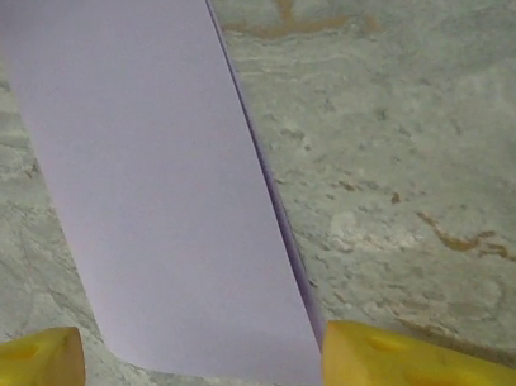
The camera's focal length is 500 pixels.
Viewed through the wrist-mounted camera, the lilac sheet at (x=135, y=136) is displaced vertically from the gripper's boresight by two centimetres up.
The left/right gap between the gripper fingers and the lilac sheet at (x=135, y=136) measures two centimetres left.
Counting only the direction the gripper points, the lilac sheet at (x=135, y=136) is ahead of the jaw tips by six centimetres.
